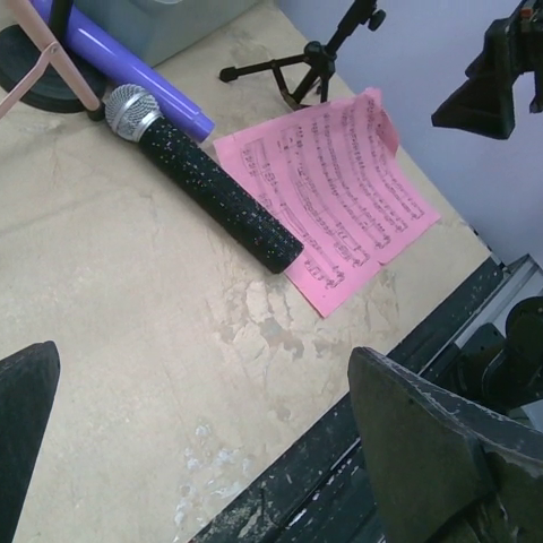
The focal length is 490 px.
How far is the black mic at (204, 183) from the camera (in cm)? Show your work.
True size ≈ 22.9 cm
Opposite edges: (112, 92), (287, 265)
Apparent size = √((287 - 112)² + (265 - 92)²) = 246 px
Distance from the camera = focal length × true size / apparent size = 490 × 22.9 / 246 = 45.6 cm
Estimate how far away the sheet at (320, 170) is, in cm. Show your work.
True size ≈ 20.3 cm
Opposite edges: (293, 113), (371, 277)
Apparent size = √((371 - 293)² + (277 - 113)²) = 182 px
Distance from the camera = focal length × true size / apparent size = 490 × 20.3 / 182 = 54.7 cm
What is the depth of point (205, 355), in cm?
40.4
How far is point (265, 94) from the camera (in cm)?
63.1
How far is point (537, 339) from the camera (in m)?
0.414
